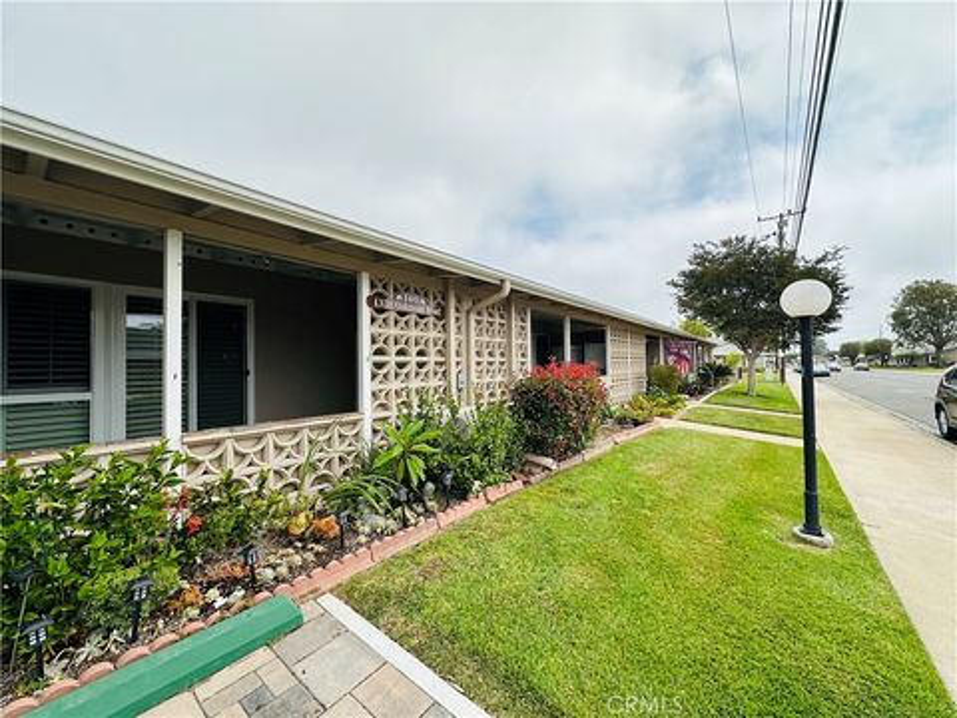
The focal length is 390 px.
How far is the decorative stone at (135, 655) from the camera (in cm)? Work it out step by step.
Edge pixels: (115, 662), (148, 647)
Actual size ≈ 19.1 cm
Size in pixels = √((148 − 115)² + (662 − 647)²) = 36 px
Depth = focal length × actual size / size in pixels = 390 × 19.1 / 36 = 206.9 cm
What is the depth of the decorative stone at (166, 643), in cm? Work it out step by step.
Edge pixels: (148, 648), (179, 634)
Actual size ≈ 18.9 cm
Size in pixels = √((179 − 148)² + (648 − 634)²) = 34 px
Depth = focal length × actual size / size in pixels = 390 × 18.9 / 34 = 216.8 cm
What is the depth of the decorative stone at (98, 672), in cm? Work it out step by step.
Edge pixels: (78, 680), (113, 663)
Actual size ≈ 19.6 cm
Size in pixels = √((113 − 78)² + (680 − 663)²) = 39 px
Depth = focal length × actual size / size in pixels = 390 × 19.6 / 39 = 196.0 cm
